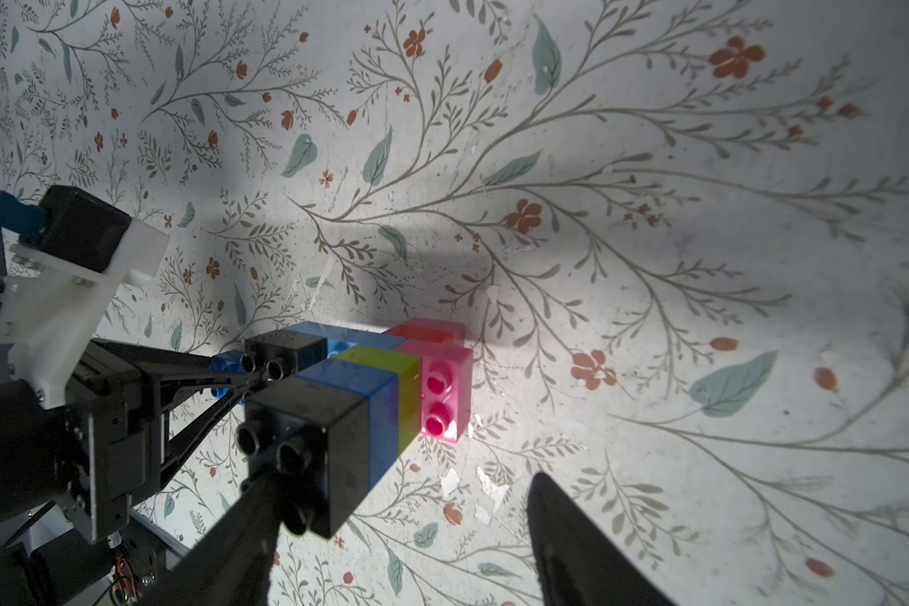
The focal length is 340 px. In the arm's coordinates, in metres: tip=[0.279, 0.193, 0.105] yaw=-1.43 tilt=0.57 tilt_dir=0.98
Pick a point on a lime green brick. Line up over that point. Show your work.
Lime green brick: at (399, 362)
Going straight down, the gripper lands at: (460, 423)
Offset right in the picture ≈ -0.020 m
Offset up in the picture ≈ 0.024 m
Picture right, in the arm's axes = (cos(yaw), sin(yaw)) = (cos(-1.43), sin(-1.43)) = (0.140, -0.990)
Picture up, in the arm's axes = (-sin(yaw), cos(yaw)) = (0.990, 0.140)
Move = offset right × picture right + offset up × picture up = -0.020 × (0.140, -0.990) + 0.024 × (0.990, 0.140) = (0.021, 0.023) m
Target = tip + move = (0.279, 0.193) + (0.021, 0.023) = (0.300, 0.216) m
Distance to move = √(0.021² + 0.023²) = 0.031 m
Lined up before moving (within 0.02 m)? 0.031 ≥ 0.02, so no
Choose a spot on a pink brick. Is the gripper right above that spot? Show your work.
Pink brick: at (446, 360)
Going straight down, the gripper lands at: (460, 423)
Offset right in the picture ≈ -0.006 m
Offset up in the picture ≈ 0.023 m
Picture right, in the arm's axes = (cos(yaw), sin(yaw)) = (cos(-1.43), sin(-1.43)) = (0.140, -0.990)
Picture up, in the arm's axes = (-sin(yaw), cos(yaw)) = (0.990, 0.140)
Move = offset right × picture right + offset up × picture up = -0.006 × (0.140, -0.990) + 0.023 × (0.990, 0.140) = (0.022, 0.009) m
Target = tip + move = (0.279, 0.193) + (0.022, 0.009) = (0.301, 0.202) m
Distance to move = √(0.022² + 0.009²) = 0.024 m
Lined up (within 0.02 m)? 0.024 ≥ 0.02, so no
